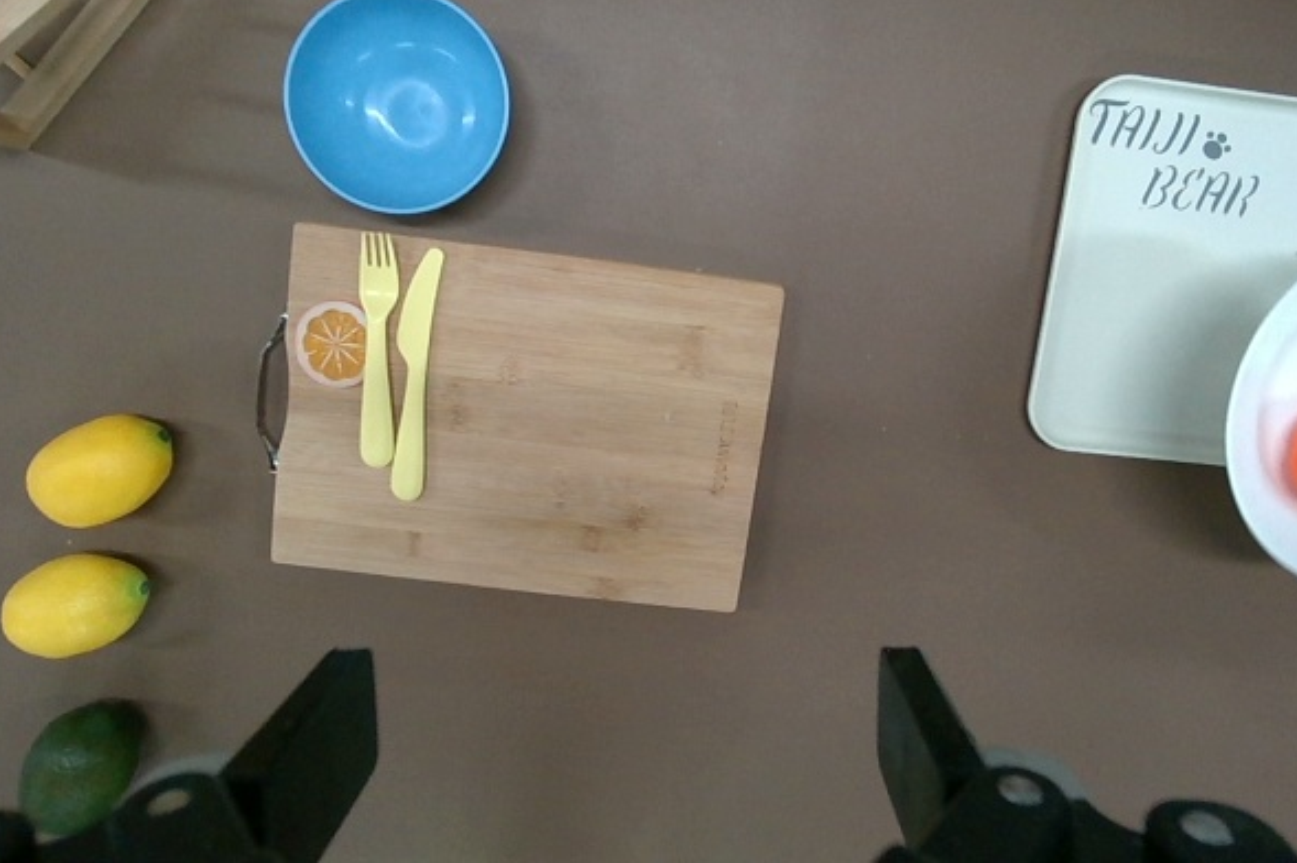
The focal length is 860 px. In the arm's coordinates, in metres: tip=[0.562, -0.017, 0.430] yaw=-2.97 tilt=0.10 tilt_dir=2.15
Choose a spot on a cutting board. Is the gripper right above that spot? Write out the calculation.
Cutting board: at (595, 388)
Going straight down, the gripper lands at: (644, 324)
Error right in the picture ≈ -0.034 m
Error up in the picture ≈ -0.043 m
Picture right, in the arm's axes = (cos(yaw), sin(yaw)) = (cos(-2.97), sin(-2.97)) = (-0.985, -0.171)
Picture up, in the arm's axes = (-sin(yaw), cos(yaw)) = (0.171, -0.985)
Move = error right × picture right + error up × picture up = -0.034 × (-0.985, -0.171) + (-0.043) × (0.171, -0.985) = (0.026, 0.048) m
Goal = tip + move = (0.562, -0.017) + (0.026, 0.048) = (0.588, 0.031) m
Length of the move = √(0.026² + 0.048²) = 0.055 m
Lined up (within 0.02 m)? 0.055 ≥ 0.02, so no
